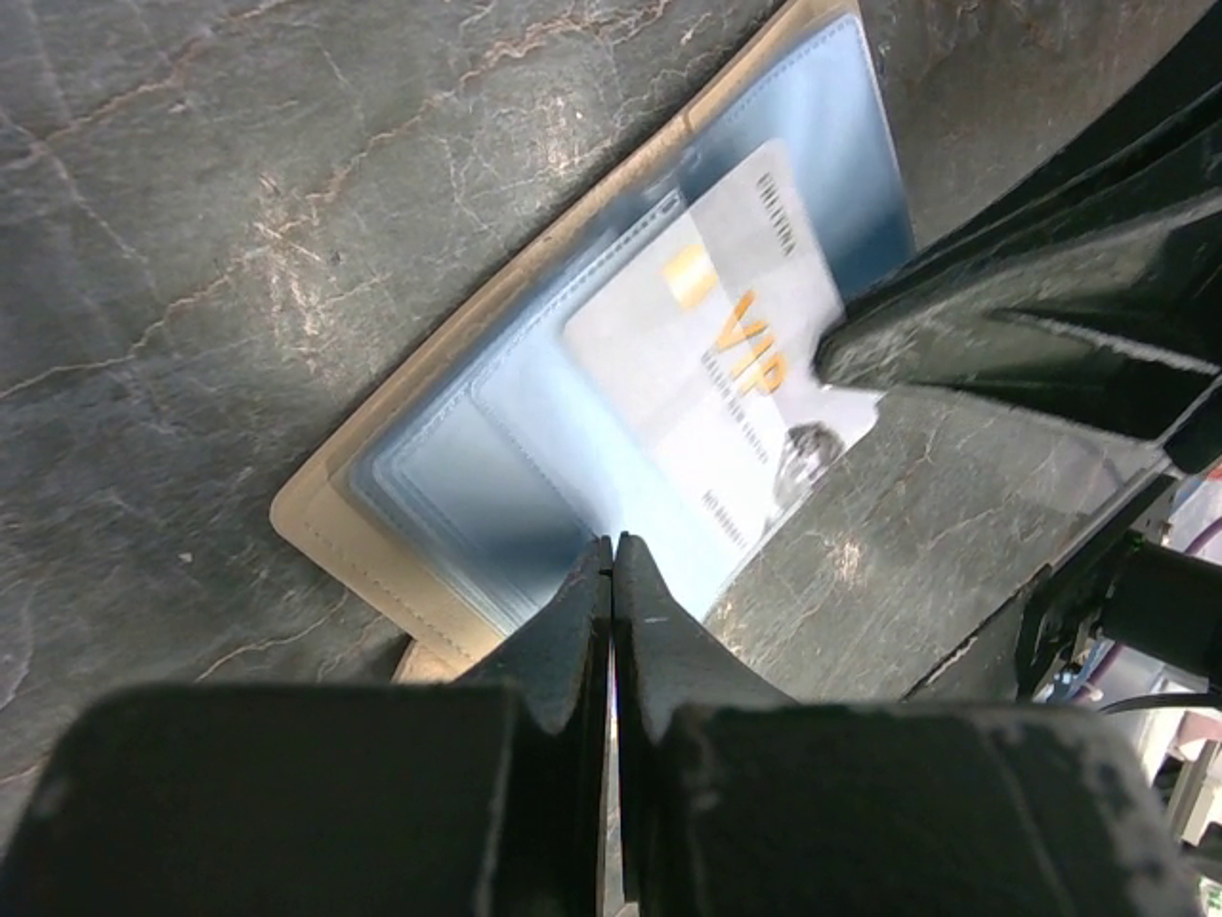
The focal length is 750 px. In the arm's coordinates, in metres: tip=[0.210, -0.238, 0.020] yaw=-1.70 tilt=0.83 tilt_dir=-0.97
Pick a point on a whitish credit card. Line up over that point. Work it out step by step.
Whitish credit card: at (697, 339)
Where the gripper would land: (568, 534)
Error right in the picture ≈ 0.023 m
Error up in the picture ≈ 0.041 m
Picture right, in the arm's axes = (cos(yaw), sin(yaw)) = (cos(-1.70), sin(-1.70)) = (-0.129, -0.992)
Picture up, in the arm's axes = (-sin(yaw), cos(yaw)) = (0.992, -0.129)
Move = error right × picture right + error up × picture up = 0.023 × (-0.129, -0.992) + 0.041 × (0.992, -0.129) = (0.038, -0.028) m
Goal = tip + move = (0.210, -0.238) + (0.038, -0.028) = (0.248, -0.266) m
Distance to move = √(0.038² + (-0.028)²) = 0.047 m
Lined up to begin with (within 0.02 m)? 0.047 ≥ 0.02, so no
